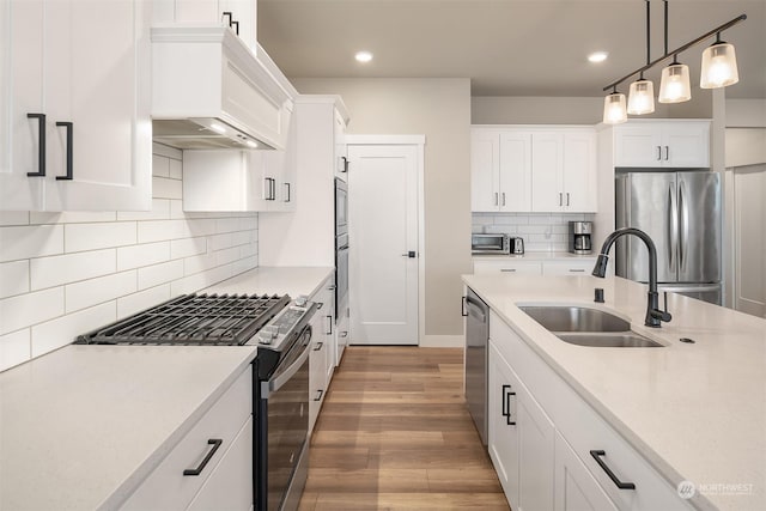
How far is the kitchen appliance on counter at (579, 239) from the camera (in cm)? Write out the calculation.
Endpoints: (581, 220), (581, 254)
Actual span ~ 36.0 cm
Span in the image = 254 - 220 = 34 px
Focal length ~ 480 px
Distance from the camera = focal length * actual span / span in the image = 480 * 36.0 / 34 = 508.2 cm
